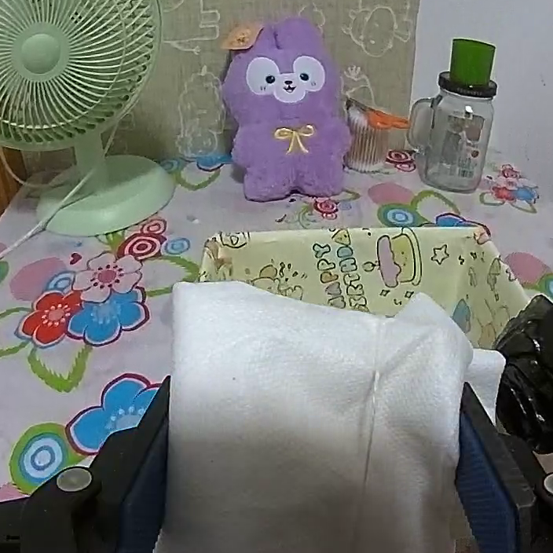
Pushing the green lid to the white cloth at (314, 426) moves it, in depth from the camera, closer
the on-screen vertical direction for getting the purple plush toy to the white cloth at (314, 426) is down
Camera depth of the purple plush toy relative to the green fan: farther.
